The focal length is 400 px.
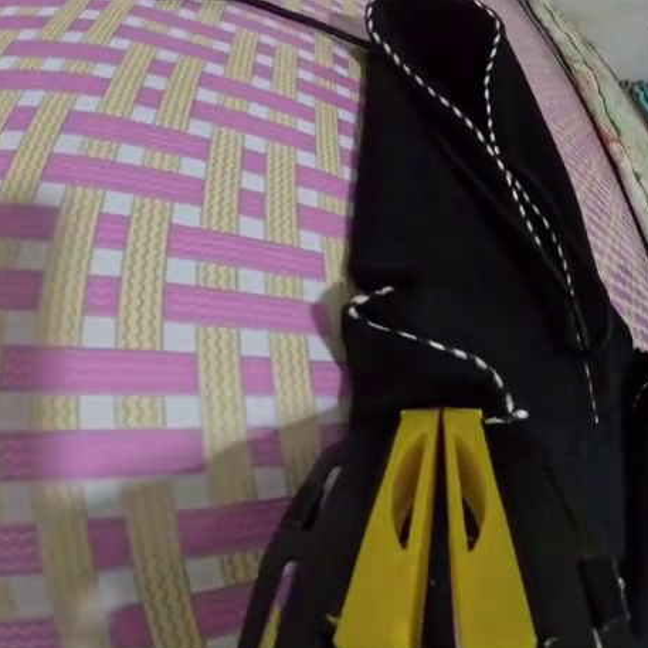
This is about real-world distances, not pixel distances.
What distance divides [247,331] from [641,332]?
44.9 cm

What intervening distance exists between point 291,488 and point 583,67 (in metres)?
1.02

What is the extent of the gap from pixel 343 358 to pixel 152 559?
0.09 m

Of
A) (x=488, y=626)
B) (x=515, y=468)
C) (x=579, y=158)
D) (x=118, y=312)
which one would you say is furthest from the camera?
(x=579, y=158)

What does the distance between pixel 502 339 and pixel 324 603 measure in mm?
151

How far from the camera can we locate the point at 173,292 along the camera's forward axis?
0.13 metres

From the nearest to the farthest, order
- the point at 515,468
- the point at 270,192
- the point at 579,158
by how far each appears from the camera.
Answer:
the point at 515,468 → the point at 270,192 → the point at 579,158

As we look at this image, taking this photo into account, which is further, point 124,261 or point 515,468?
point 124,261

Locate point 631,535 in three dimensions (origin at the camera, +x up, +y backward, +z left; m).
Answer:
(-0.140, -0.187, -0.203)

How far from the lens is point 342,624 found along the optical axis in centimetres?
5.7

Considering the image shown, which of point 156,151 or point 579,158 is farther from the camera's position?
point 579,158

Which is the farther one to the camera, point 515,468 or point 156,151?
point 156,151

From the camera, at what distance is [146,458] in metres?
0.10

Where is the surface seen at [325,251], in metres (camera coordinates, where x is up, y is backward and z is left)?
(0.028, -0.162, 0.000)

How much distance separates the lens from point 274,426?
4.89 inches

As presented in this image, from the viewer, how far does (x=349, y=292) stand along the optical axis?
15.9cm

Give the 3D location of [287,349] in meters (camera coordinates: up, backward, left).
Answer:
(-0.008, -0.138, 0.013)

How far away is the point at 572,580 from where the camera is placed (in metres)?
0.05

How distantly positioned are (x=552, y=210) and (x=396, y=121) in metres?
0.11

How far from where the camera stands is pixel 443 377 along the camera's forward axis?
132 mm

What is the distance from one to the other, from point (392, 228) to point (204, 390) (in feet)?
0.33

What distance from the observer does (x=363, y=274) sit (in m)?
0.16

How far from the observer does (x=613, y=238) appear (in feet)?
1.38
